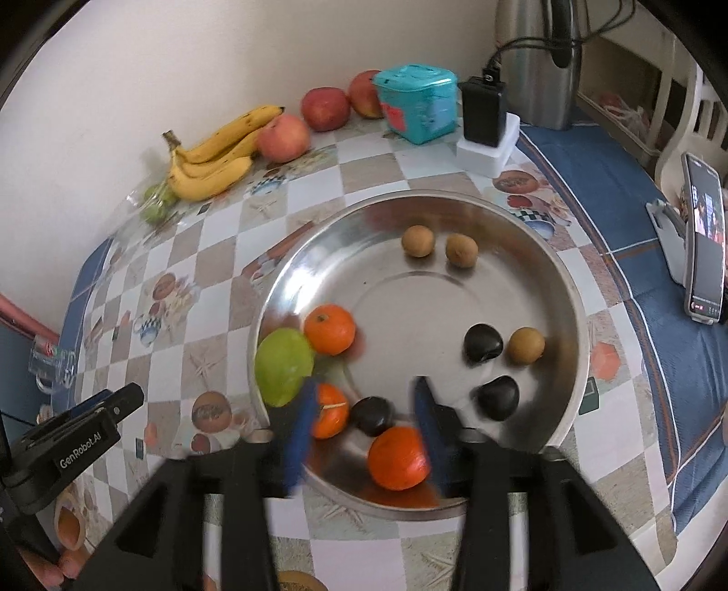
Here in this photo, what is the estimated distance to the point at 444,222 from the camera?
8.42 inches

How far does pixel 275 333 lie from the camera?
179 millimetres

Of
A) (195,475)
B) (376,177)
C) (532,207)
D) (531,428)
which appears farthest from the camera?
(376,177)

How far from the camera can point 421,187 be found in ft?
0.833

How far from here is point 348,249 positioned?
0.764ft

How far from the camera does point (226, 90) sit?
12.31 inches

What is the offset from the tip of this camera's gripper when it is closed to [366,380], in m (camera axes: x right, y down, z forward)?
(0.001, 0.012, 0.065)

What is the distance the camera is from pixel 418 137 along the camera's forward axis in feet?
0.907

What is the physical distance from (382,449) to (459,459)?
8.3cm

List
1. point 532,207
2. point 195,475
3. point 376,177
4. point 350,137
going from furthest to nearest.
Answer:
point 350,137 > point 376,177 > point 532,207 > point 195,475

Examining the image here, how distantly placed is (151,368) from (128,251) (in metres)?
0.310

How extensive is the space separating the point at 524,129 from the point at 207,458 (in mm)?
433

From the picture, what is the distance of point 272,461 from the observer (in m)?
0.066

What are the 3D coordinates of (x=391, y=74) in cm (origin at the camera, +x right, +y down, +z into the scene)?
(3.3, -27.1, 23.0)

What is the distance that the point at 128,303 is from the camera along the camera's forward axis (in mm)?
323

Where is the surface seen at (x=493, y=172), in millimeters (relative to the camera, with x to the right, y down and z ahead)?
(133, -142, 235)

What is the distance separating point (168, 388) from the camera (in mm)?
237

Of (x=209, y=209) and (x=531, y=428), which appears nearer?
(x=531, y=428)

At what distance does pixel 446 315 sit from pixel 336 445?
12.1 cm

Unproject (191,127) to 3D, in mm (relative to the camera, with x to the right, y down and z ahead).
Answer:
(-311, -336, 353)

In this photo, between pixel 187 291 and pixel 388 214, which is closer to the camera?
pixel 388 214

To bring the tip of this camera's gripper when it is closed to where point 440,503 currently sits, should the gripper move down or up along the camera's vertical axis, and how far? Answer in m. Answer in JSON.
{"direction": "down", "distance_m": 0.069}

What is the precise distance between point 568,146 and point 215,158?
0.529m

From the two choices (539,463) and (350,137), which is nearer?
(539,463)

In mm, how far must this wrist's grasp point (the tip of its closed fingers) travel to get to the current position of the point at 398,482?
60

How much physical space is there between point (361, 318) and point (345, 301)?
0.82 inches

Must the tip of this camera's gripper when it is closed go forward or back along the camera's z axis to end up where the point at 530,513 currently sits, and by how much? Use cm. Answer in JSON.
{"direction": "back", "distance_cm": 7.5}
